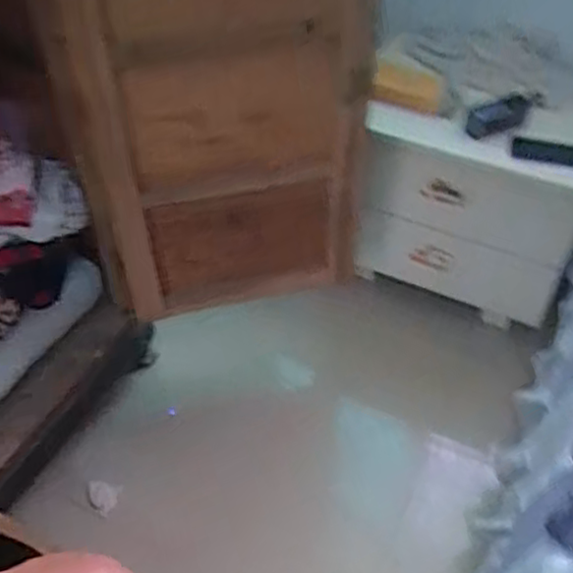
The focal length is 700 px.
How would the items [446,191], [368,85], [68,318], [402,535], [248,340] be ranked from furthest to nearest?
[402,535], [248,340], [446,191], [68,318], [368,85]

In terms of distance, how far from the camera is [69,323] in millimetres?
1298

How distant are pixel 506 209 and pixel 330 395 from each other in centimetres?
65.9

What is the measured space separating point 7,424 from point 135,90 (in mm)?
615

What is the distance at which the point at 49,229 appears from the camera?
118.9cm

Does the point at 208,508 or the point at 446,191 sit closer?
the point at 446,191

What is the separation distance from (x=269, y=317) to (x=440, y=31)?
78.6 cm

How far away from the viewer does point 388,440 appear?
1.848 m

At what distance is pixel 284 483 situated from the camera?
72.05 inches

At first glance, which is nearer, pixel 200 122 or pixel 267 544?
pixel 200 122

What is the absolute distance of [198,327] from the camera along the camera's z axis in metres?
1.595

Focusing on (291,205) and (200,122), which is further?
(291,205)

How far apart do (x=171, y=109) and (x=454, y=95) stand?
678mm

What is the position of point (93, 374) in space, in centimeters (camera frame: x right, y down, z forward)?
(-36.6, 16.8, 132.3)

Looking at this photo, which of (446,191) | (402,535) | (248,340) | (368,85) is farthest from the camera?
(402,535)

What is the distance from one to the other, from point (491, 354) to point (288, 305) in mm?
525

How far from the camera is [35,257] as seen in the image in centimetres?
118.3

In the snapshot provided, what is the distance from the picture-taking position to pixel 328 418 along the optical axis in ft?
5.985

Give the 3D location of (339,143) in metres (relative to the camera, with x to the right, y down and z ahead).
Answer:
(0.093, -0.248, 1.216)

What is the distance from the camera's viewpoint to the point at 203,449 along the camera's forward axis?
68.39 inches

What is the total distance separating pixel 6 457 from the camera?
1.223 metres

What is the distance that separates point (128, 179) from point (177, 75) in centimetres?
20.5

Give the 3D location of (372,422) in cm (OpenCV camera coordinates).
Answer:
(22.7, 36.0, 183.4)
